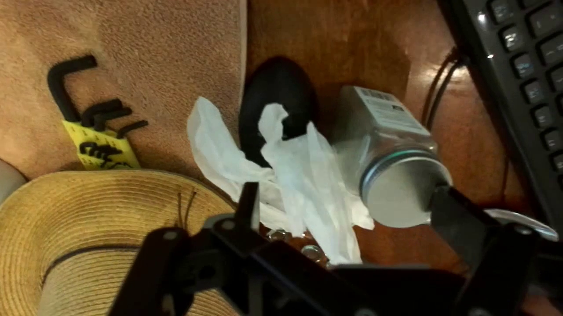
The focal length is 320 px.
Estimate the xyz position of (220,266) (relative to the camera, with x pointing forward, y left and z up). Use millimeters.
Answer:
(115, 23, -38)

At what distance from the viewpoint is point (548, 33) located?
18.8 cm

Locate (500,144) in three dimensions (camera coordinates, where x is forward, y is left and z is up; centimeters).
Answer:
(24.1, -16.2, 1.1)

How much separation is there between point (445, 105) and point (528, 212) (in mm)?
117

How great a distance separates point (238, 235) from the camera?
0.356ft

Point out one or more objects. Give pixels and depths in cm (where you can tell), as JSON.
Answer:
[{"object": "glass container", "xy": [374, 129]}, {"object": "lid", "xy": [400, 193], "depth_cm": 15.8}]

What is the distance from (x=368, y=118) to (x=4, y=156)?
36.4 centimetres

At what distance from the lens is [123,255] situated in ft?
0.885

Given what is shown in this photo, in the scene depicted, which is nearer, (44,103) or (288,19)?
(288,19)

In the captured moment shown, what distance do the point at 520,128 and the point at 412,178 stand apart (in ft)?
0.377

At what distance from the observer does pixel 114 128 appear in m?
0.288

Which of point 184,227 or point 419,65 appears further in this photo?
point 184,227

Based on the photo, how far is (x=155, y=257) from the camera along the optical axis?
0.316ft

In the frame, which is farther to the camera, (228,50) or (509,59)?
(228,50)

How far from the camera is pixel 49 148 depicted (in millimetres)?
315

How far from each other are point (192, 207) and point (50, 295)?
130 millimetres

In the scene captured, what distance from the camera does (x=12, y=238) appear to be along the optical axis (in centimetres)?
30.8

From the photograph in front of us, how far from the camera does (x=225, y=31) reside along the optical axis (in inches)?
9.19
